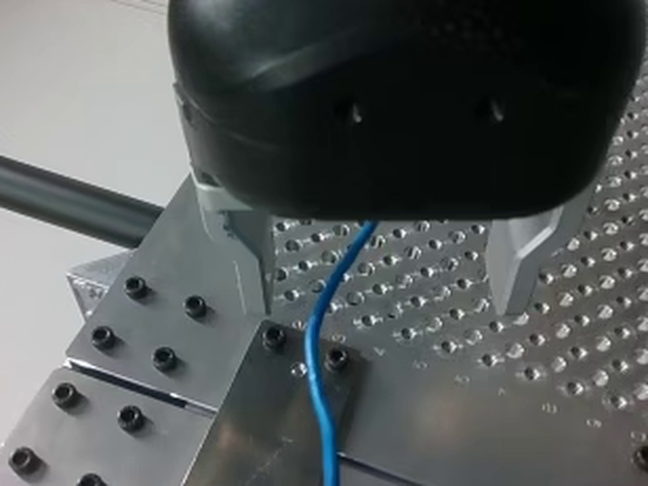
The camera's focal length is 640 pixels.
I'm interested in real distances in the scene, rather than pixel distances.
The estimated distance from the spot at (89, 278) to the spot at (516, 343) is 219 mm.
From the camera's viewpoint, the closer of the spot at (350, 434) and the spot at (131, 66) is the spot at (350, 434).
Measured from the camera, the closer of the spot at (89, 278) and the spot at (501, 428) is the spot at (501, 428).
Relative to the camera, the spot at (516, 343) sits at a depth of 310 mm.
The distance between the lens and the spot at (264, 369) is 285 mm.
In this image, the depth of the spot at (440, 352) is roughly 303 mm.
